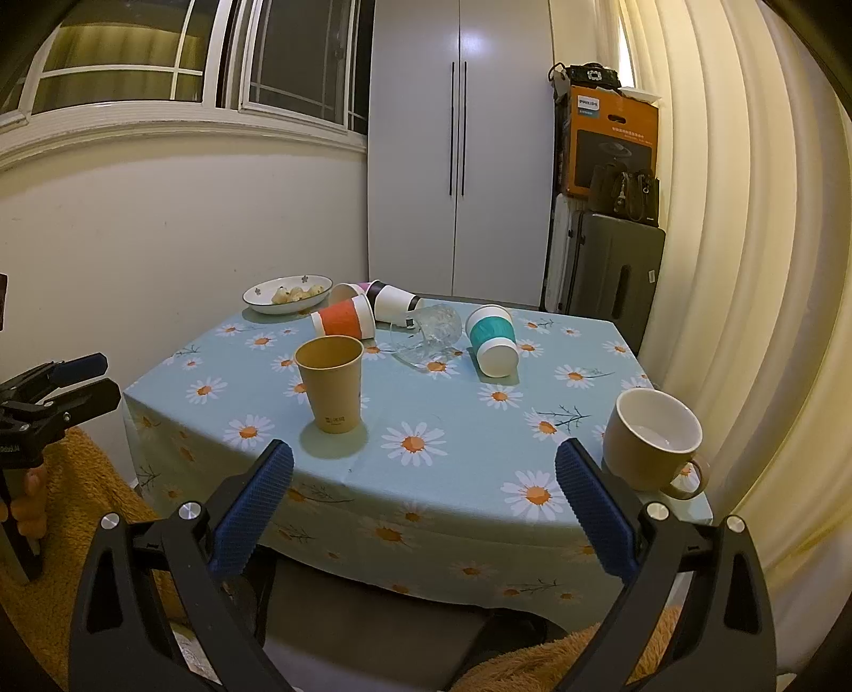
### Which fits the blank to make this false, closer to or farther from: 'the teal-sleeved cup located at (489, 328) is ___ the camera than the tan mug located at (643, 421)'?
Closer to

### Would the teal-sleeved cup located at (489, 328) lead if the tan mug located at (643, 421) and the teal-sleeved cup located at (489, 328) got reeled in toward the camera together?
No

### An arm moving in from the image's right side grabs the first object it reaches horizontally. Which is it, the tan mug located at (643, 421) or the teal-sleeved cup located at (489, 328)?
The tan mug

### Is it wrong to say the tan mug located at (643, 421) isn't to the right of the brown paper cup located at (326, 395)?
Yes

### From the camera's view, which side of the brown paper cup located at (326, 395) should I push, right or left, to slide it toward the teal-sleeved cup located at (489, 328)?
Left

